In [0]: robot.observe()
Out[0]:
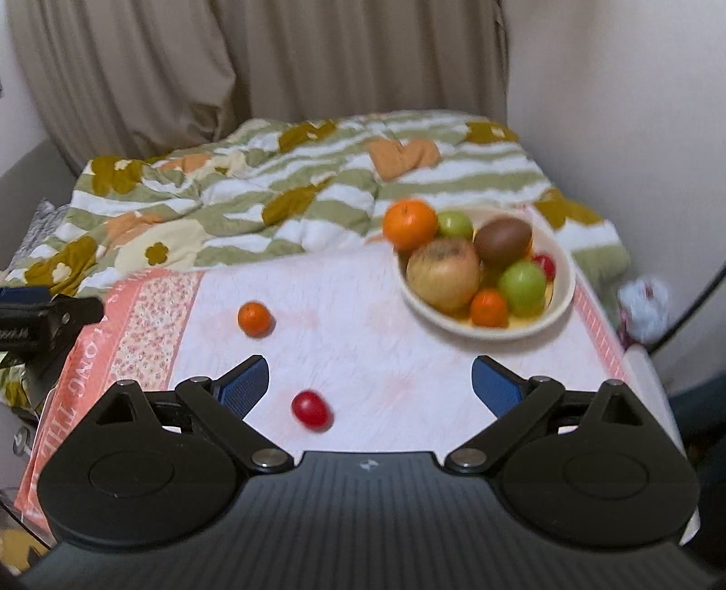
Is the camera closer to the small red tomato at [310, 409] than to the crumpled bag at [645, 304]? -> yep
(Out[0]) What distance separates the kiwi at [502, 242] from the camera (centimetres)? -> 30.2
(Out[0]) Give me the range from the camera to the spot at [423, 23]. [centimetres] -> 107.0
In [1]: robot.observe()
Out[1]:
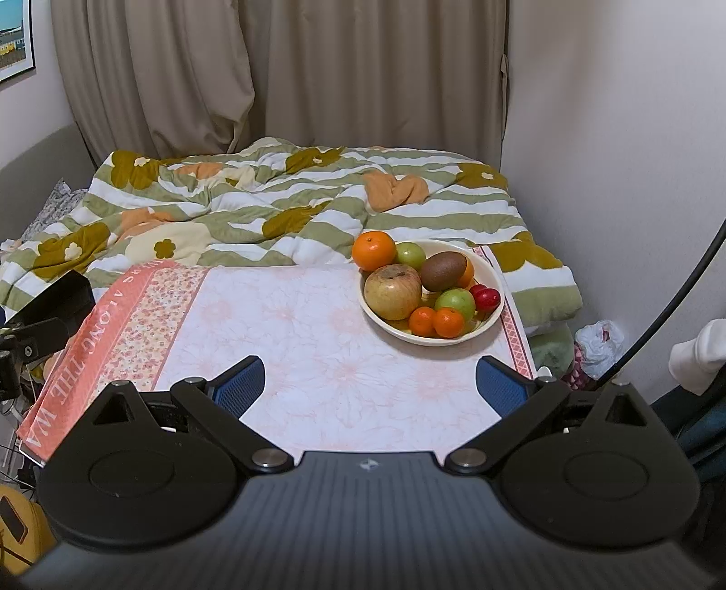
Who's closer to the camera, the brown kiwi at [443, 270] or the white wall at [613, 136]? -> brown kiwi
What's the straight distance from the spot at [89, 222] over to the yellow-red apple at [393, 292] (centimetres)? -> 119.9
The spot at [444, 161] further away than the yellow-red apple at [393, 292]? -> yep
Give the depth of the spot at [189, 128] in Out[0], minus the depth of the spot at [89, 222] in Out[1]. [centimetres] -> 28.5
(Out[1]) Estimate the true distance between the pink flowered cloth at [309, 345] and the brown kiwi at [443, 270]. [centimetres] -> 19.0
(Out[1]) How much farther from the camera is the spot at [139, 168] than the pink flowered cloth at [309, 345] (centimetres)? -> 61.7
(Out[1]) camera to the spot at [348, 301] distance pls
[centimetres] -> 47.0
